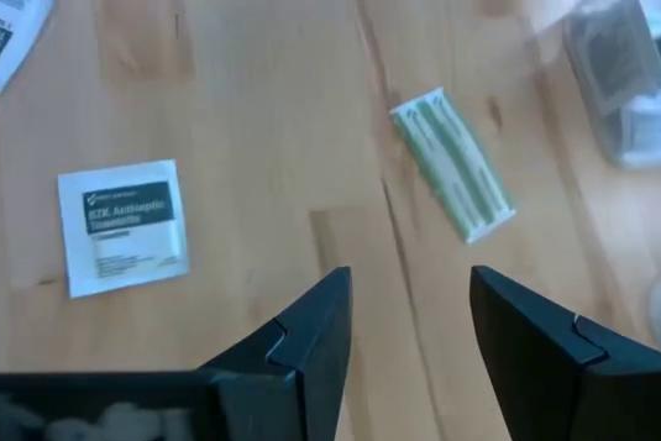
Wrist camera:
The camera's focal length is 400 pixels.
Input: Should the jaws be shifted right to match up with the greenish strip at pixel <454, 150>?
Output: yes
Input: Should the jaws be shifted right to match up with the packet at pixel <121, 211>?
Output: no
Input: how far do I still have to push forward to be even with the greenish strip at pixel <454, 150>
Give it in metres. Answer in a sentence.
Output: The axial distance from the jaws to the greenish strip at pixel <454, 150> is 0.140 metres.
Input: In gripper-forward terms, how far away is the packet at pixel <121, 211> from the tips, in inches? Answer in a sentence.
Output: In the gripper's forward direction, the gap from the tips to the packet at pixel <121, 211> measures 3.1 inches.
